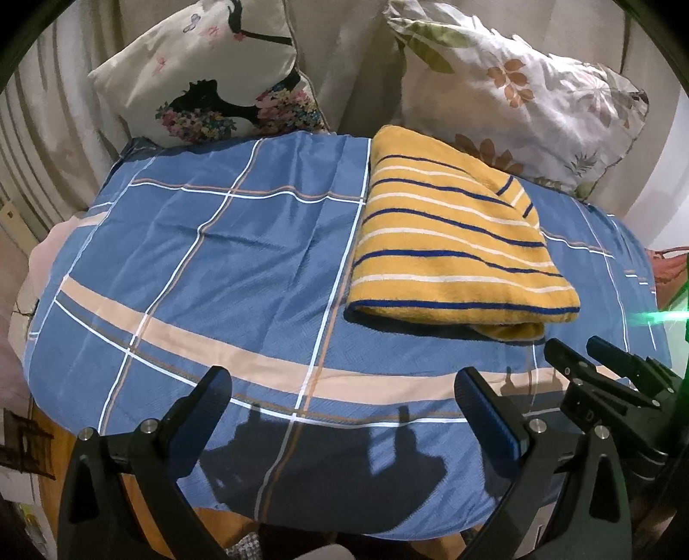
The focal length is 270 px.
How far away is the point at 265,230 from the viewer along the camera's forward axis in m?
0.267

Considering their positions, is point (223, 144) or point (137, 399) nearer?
point (137, 399)

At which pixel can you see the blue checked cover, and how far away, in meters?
[215,267], 0.243 meters

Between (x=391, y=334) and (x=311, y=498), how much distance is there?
14.5 cm

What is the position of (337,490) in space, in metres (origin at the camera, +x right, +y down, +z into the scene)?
(-0.004, 0.143, 0.149)

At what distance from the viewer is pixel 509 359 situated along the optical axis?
20.6cm

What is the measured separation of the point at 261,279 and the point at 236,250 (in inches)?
1.94

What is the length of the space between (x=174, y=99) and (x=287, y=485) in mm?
496

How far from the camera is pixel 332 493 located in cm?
14.7

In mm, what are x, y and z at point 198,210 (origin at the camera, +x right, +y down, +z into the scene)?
(-183, -99, 285)

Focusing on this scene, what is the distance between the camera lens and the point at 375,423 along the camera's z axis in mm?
177

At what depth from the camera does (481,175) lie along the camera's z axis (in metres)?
0.269

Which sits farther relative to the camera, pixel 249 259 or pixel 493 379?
pixel 249 259

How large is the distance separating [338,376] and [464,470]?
12.9 cm

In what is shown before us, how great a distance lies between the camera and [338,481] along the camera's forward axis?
152mm

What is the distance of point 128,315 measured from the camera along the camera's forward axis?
20.7 centimetres

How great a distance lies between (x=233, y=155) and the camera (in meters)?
0.347

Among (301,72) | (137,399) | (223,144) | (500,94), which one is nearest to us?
(137,399)

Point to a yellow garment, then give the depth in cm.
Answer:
[456, 241], 20.5 cm
